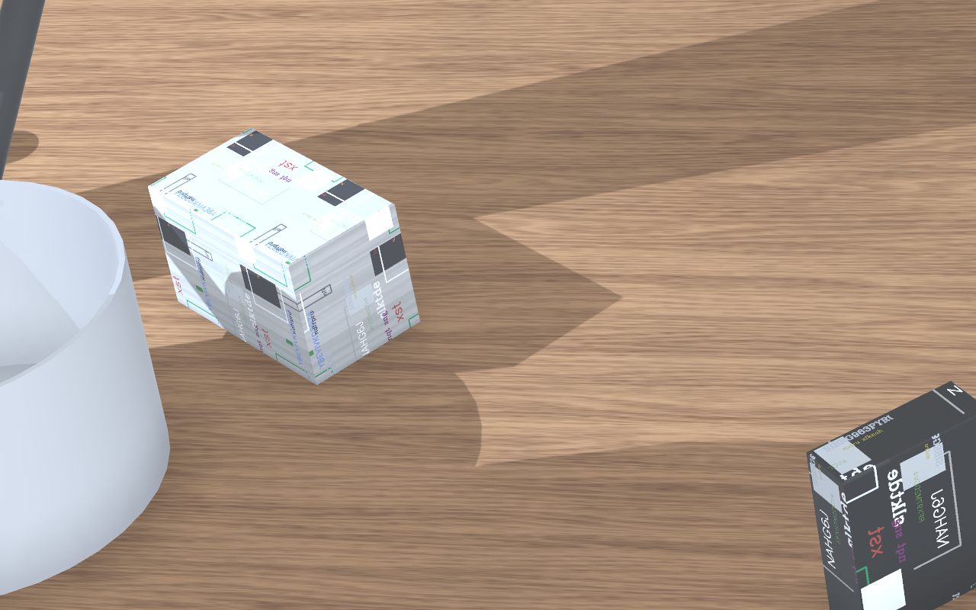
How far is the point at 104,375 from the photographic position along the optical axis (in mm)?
1759

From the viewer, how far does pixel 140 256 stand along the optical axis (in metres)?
2.00

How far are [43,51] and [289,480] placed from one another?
19.32 inches

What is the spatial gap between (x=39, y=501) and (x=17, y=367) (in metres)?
0.18

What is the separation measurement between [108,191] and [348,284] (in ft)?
0.82

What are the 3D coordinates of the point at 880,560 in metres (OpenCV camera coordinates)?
(0.172, 0.112, 1.617)

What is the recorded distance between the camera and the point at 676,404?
180.7 cm

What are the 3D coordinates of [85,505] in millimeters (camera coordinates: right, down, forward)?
(-193, 96, 1772)

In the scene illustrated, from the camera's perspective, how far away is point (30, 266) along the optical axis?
6.193 feet

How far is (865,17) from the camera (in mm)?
2077

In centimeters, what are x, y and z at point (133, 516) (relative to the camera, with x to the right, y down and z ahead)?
(-17.3, 10.3, 180.3)

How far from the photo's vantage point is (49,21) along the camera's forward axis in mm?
2234

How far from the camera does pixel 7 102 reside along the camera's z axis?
6.277 feet

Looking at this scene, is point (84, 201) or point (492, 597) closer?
point (492, 597)

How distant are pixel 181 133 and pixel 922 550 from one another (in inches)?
24.88

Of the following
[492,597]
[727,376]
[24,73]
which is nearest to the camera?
[492,597]

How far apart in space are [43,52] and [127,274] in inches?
17.62

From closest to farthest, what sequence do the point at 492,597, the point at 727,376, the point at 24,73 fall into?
the point at 492,597, the point at 727,376, the point at 24,73

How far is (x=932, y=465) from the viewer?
5.273 ft

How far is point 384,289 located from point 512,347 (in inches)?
2.81

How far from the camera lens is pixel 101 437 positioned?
176.7 centimetres
